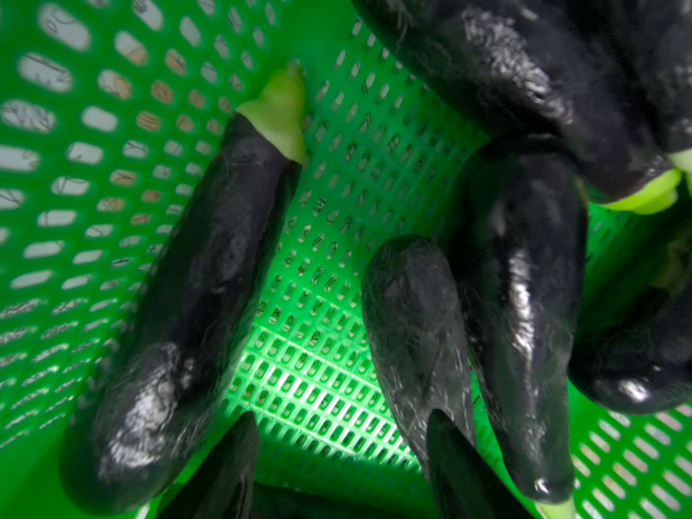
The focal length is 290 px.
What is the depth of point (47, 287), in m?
0.070
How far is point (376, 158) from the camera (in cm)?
11.5
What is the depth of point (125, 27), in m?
0.058
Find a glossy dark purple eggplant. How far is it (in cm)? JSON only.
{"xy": [503, 56], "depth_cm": 7.9}
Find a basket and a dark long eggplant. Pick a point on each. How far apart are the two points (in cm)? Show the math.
Basket: at (79, 100), depth ≈ 5.8 cm
Dark long eggplant: at (517, 247), depth ≈ 8.5 cm
Difference across the image ≈ 10.7 cm
Depth difference = 8.5 - 5.8 = 2.7 cm
Total distance = sqrt(difference across the image^2 + depth difference^2) = sqrt(10.7^2 + 2.7^2) = 11.0 cm
